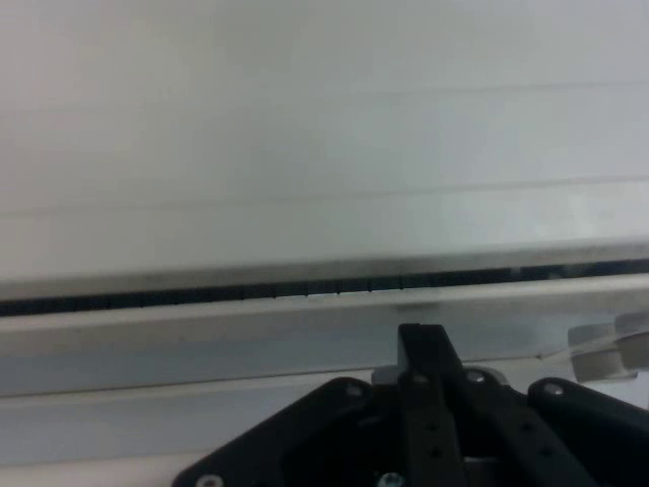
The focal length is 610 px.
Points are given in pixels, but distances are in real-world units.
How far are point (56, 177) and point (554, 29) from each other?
17.1 centimetres

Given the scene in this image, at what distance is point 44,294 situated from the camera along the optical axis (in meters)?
0.181

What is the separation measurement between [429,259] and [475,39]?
8.1 centimetres

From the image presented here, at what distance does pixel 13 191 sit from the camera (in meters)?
0.185

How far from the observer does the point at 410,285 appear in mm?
192

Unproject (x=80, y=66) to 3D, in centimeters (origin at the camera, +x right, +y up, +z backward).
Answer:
(-7.9, 5.7, -20.0)

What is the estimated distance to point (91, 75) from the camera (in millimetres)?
199

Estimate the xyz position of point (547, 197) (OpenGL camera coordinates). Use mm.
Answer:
(70, 14, -194)

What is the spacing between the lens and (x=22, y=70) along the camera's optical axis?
19.9 cm

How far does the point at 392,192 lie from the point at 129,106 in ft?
0.289

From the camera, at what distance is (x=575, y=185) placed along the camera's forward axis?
19.6 centimetres

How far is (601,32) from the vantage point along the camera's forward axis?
0.705ft

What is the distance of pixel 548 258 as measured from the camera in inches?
7.51

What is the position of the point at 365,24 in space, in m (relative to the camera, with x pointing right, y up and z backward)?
(0.014, 0.075, -0.211)

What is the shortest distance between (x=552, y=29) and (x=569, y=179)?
2.21 inches

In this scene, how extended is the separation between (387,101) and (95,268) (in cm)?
10.5

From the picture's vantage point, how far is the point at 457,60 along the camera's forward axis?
0.684 ft

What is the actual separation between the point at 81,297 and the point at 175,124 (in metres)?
0.061
